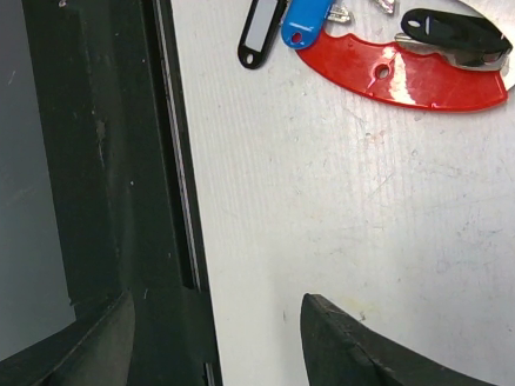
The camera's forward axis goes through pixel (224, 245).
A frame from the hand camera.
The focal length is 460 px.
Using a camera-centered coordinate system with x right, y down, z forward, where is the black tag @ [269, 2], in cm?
(2.7, -14.3, 27.1)
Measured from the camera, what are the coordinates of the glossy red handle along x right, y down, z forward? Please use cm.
(8.5, -9.0, 24.0)
